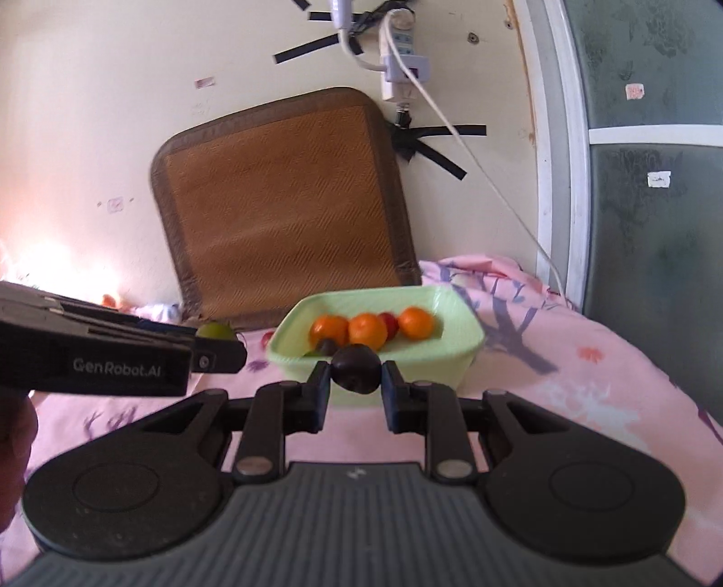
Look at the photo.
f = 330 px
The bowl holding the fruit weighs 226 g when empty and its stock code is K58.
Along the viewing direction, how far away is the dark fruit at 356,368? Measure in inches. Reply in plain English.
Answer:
Relative to the camera, the dark fruit at 356,368 sits at a depth of 5.2 inches.
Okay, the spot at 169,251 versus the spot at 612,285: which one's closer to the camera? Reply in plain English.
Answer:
Of the spot at 169,251 and the spot at 612,285, the shallower in depth is the spot at 612,285.
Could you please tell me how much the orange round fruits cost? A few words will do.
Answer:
Sorry, the photo can't show that.
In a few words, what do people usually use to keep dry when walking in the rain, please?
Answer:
An umbrella or a raincoat.
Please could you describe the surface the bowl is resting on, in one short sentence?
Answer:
It rests on a surface covered with a pink patterned cloth.
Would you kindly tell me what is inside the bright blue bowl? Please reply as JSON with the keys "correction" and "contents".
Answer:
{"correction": "The bowl is light green, not bright blue.", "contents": "orange, red and dark round fruits"}
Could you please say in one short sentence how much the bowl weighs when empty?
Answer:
The empty bowl weighs 226 g.
